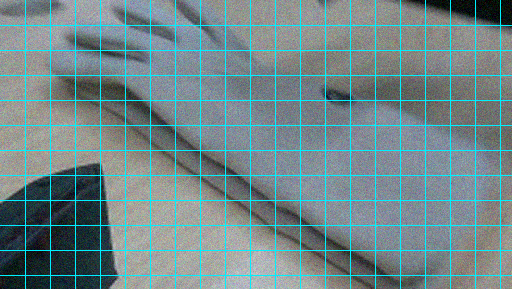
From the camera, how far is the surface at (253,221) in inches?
7.4 inches
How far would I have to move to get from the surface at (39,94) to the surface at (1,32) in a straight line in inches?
4.7 inches
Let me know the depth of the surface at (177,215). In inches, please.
7.5 inches
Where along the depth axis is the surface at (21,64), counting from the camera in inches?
12.5 inches
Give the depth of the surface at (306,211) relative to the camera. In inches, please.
7.1 inches
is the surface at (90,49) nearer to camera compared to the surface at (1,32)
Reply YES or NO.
YES
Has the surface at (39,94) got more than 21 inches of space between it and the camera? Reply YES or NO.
NO
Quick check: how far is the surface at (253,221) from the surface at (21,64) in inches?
8.5 inches
